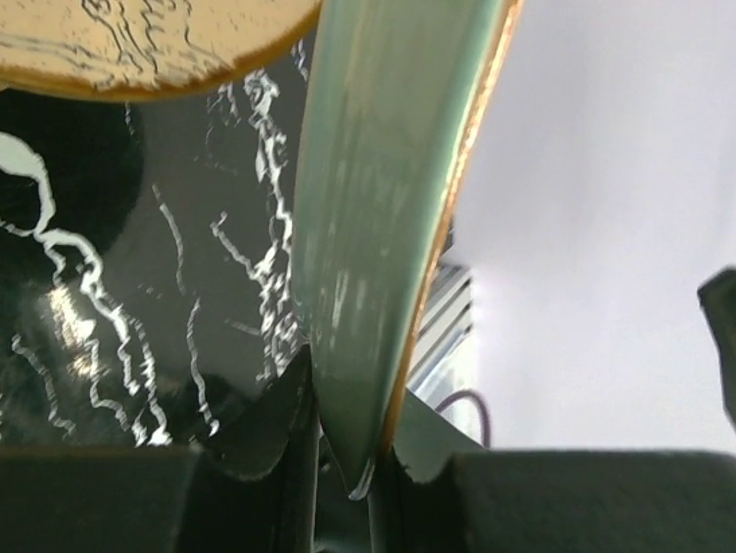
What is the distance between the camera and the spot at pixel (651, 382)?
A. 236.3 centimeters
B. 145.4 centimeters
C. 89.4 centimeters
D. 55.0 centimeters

D.

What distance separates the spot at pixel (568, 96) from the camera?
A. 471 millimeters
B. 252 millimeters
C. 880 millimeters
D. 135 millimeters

A.

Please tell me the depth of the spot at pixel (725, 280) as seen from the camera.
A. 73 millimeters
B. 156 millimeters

B.

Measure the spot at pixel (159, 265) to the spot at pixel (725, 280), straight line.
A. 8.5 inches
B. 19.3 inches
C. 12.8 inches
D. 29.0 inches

A.

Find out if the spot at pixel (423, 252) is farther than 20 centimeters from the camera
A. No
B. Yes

A.

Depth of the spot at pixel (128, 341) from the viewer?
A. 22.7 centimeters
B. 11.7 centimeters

A.

